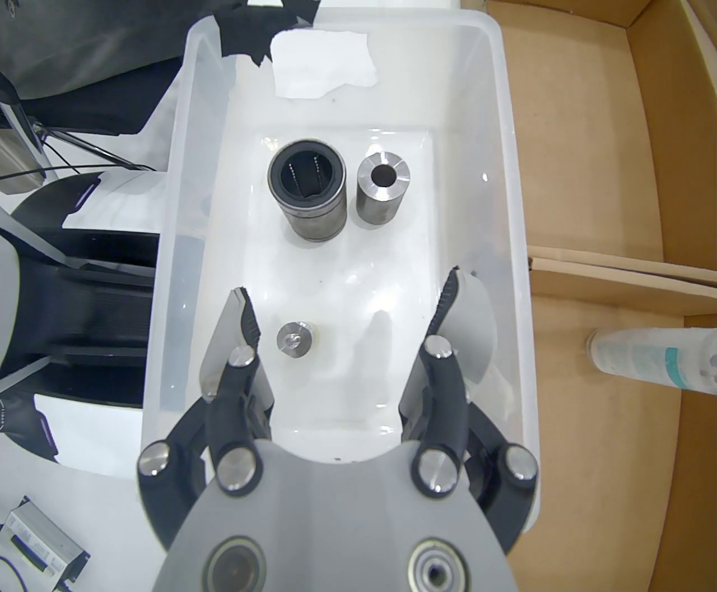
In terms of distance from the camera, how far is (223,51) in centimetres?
17.7

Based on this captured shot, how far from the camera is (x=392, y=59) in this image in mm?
184

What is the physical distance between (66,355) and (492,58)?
0.75 meters

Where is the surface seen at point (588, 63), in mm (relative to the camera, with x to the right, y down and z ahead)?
(256, -239, 257)

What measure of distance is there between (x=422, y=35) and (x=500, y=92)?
6.8 centimetres

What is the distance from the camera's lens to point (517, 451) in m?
0.07

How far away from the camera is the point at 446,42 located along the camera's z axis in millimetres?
171

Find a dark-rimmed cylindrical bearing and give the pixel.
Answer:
(306, 190)

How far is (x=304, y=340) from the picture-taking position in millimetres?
191

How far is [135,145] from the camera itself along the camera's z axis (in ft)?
2.80

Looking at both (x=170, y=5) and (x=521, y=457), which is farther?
(x=170, y=5)

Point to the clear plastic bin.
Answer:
(508, 167)

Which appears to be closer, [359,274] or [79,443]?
[359,274]

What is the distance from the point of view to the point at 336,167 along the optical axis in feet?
0.57

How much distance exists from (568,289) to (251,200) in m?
0.28

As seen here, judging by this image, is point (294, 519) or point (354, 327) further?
point (354, 327)

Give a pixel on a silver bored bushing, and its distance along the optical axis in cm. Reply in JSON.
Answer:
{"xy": [383, 188], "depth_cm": 19.2}

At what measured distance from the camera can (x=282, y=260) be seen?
0.782 ft

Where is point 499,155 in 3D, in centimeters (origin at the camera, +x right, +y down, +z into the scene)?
(8.6, -7.5, 15.0)

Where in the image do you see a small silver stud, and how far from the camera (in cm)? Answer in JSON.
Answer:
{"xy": [294, 338], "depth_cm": 19.1}

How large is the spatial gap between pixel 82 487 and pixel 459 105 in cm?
114.9
